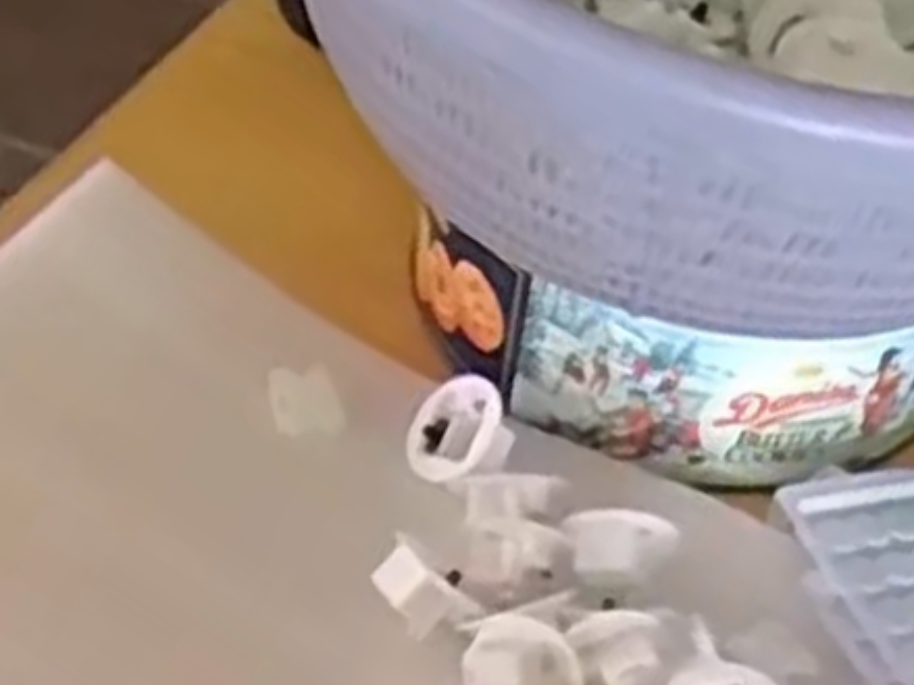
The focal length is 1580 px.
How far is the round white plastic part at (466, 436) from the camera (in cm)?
45.7
